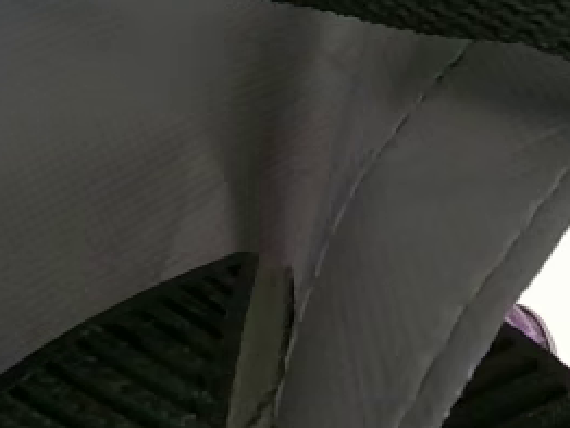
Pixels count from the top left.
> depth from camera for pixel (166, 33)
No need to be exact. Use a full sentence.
From where the picture was taken, pixel (166, 33) is about 0.21 m away.
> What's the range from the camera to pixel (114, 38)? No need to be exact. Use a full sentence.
Pixel (114, 38) sits 0.21 m from the camera.
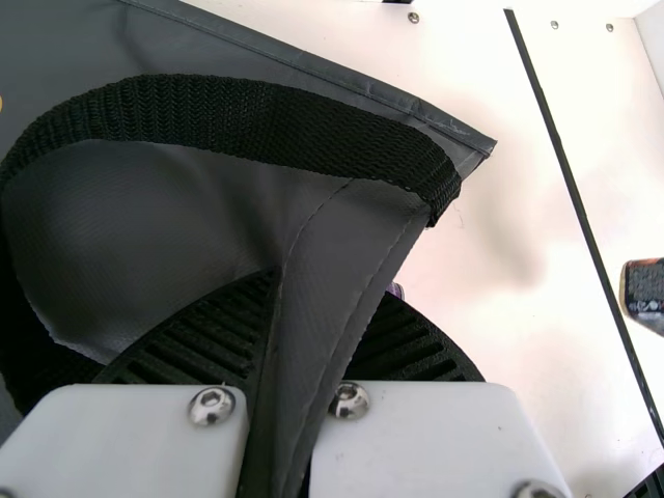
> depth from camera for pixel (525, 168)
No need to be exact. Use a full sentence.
From where the picture was taken, pixel (525, 168) is about 0.49 m away.
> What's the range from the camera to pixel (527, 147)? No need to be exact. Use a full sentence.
Pixel (527, 147) sits 0.50 m from the camera.
